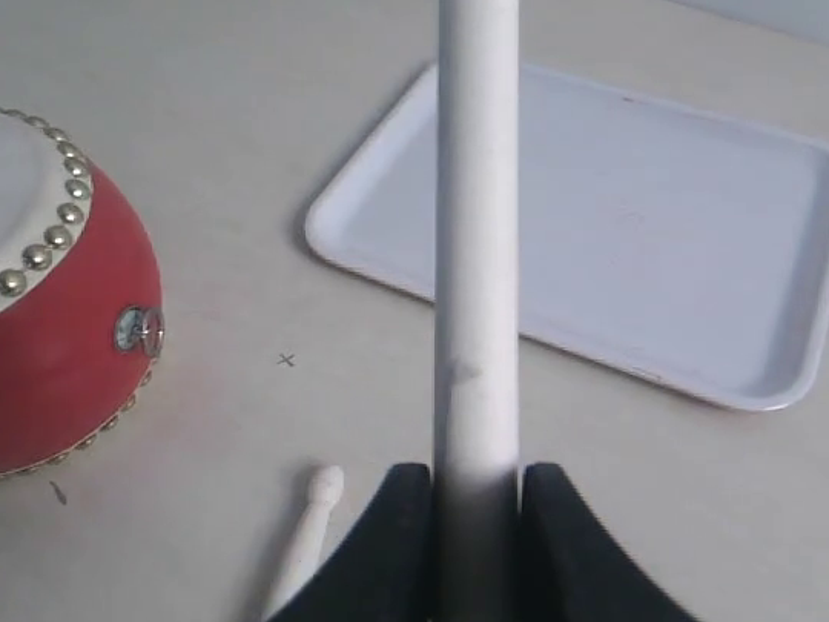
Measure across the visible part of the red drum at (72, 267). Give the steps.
Physical size: about 12.6 cm
Opposite edges: (72, 143), (72, 449)
Size in pixels = 449 - 143 = 306 px
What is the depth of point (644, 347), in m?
0.365
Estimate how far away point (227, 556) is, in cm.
30.6
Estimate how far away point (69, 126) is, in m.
0.482
